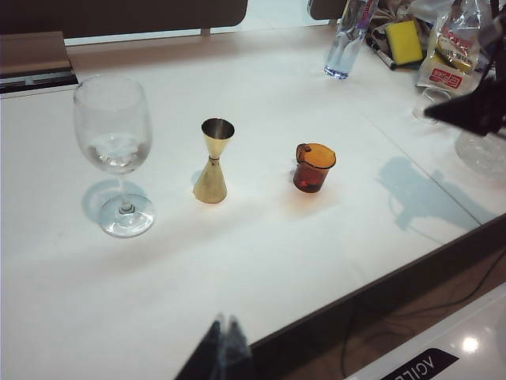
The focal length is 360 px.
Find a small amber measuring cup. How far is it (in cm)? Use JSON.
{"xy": [315, 157], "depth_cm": 57.6}
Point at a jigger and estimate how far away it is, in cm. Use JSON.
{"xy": [209, 189], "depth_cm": 53.3}
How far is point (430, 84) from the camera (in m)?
0.864
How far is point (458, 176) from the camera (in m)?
0.689
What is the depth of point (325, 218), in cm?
56.2
